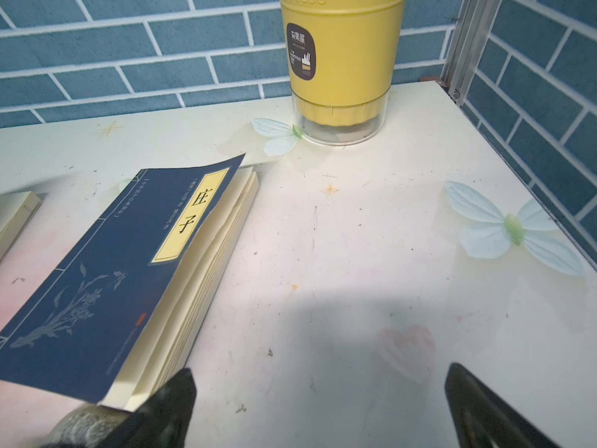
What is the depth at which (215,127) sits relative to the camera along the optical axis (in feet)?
1.09

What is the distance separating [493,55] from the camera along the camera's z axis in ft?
1.06

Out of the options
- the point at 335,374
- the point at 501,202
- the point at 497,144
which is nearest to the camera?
the point at 335,374

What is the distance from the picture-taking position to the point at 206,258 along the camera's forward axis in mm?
180

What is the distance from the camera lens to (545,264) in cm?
18.4

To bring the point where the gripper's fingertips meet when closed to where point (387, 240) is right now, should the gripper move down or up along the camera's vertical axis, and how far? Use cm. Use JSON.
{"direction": "up", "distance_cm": 3.9}

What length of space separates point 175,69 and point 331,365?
0.41 meters

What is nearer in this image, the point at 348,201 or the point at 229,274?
the point at 229,274

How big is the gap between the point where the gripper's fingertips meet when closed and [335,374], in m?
0.07

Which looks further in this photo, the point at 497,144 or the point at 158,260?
the point at 497,144

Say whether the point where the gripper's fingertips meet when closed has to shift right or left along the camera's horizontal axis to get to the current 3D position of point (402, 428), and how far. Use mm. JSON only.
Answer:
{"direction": "right", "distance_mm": 53}

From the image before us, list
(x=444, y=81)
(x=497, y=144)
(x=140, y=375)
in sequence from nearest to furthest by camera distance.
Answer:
(x=140, y=375), (x=497, y=144), (x=444, y=81)

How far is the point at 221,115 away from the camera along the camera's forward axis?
1.142ft

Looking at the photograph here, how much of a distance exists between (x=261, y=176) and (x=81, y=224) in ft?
0.57

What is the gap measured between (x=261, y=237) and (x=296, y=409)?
0.12 meters

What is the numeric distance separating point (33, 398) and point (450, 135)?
41.5 centimetres

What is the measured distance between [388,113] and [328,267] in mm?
224

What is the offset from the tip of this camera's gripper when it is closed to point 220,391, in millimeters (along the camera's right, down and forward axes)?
(-52, 43, 60)

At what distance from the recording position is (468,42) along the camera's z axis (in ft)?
1.12

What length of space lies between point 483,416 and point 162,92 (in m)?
0.48

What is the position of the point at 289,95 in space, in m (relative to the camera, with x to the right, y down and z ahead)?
(-0.013, -0.185, 0.391)

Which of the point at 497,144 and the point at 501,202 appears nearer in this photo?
the point at 501,202

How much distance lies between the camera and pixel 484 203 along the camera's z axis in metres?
0.22

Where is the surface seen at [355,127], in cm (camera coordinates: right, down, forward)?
(6.2, -9.6, 26.6)

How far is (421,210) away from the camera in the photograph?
0.733 ft

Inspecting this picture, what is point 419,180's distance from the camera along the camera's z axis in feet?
0.80

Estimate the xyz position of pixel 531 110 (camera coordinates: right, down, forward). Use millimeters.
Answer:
(272, -124, 282)
